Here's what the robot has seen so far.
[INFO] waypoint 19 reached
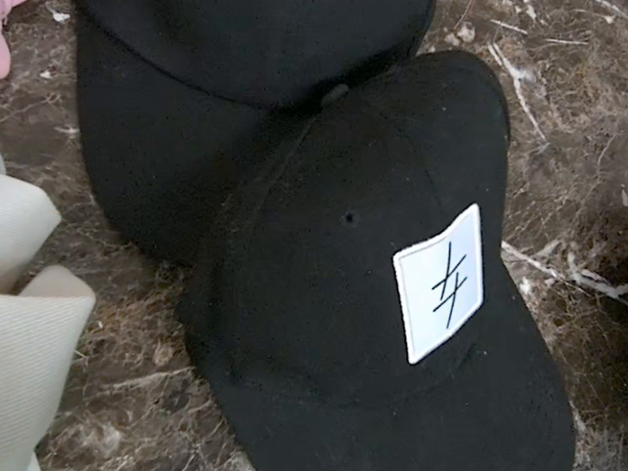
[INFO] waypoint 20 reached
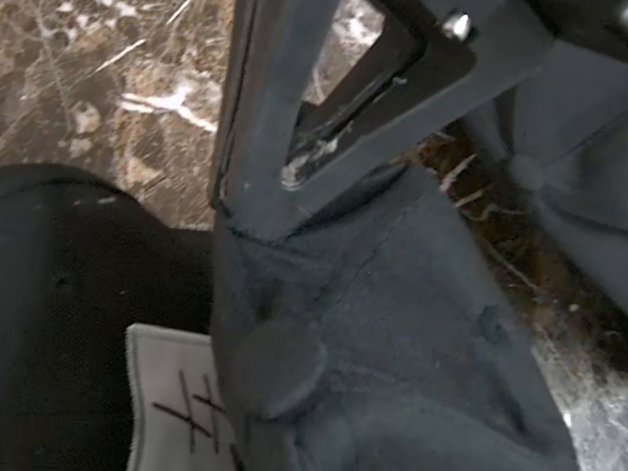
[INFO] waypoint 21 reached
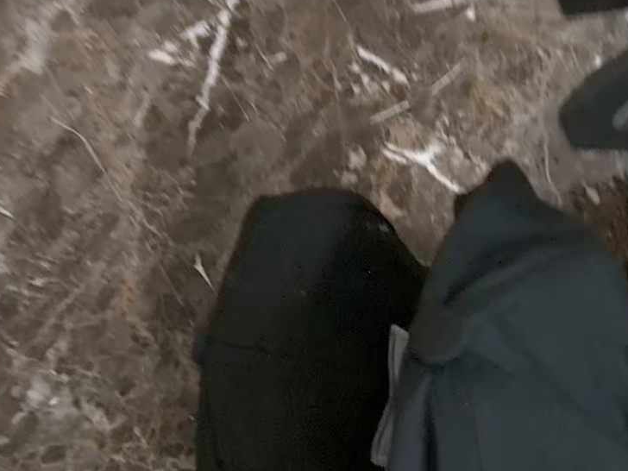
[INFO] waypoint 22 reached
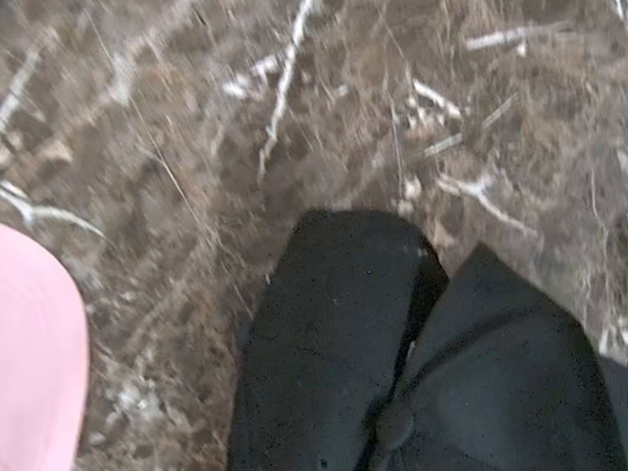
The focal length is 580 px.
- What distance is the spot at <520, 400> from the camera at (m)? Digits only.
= 0.227
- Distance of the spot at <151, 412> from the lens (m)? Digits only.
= 0.310
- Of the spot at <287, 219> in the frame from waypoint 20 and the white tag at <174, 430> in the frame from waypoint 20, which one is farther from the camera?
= white tag at <174, 430> in the frame from waypoint 20
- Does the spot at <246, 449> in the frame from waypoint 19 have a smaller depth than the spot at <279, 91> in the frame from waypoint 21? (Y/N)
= Y
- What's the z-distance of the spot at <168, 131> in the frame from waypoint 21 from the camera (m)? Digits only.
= 0.341
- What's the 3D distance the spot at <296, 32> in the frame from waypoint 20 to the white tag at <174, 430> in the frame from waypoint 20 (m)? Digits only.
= 0.112
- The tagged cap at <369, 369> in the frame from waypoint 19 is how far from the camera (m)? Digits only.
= 0.247
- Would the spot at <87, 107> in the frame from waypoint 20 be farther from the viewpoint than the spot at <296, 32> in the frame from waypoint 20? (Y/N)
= Y
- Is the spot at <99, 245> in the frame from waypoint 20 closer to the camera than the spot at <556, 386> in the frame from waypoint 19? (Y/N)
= Y
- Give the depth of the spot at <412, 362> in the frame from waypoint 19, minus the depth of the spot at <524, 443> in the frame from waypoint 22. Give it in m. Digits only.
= 0.033
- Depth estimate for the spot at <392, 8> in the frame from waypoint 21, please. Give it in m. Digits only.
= 0.396
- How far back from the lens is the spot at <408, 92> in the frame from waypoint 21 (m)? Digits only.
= 0.369
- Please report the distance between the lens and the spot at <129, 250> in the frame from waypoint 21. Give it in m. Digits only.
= 0.310
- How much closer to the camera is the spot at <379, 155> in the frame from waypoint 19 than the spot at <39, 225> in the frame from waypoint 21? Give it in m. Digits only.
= 0.084
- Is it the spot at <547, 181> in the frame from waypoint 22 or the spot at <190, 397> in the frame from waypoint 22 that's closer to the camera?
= spot at <190, 397> in the frame from waypoint 22
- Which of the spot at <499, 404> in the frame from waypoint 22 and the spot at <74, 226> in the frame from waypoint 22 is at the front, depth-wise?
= spot at <499, 404> in the frame from waypoint 22
